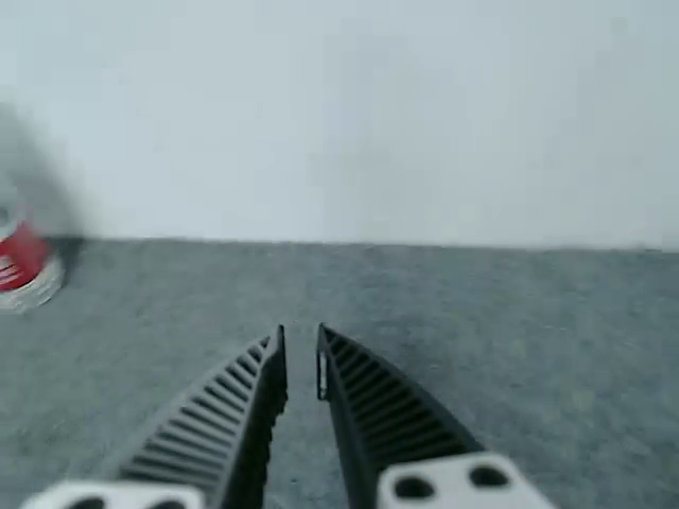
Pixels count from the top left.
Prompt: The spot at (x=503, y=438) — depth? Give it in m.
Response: ~0.328m.

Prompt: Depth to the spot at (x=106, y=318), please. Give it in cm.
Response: ~48.0cm.

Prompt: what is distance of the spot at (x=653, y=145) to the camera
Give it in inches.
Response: ~16.1in.

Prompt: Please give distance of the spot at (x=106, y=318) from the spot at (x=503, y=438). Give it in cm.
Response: ~37.5cm.

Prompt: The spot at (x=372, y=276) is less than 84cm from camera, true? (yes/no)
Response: Yes.

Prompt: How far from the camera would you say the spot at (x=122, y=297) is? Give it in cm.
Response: ~49.1cm.

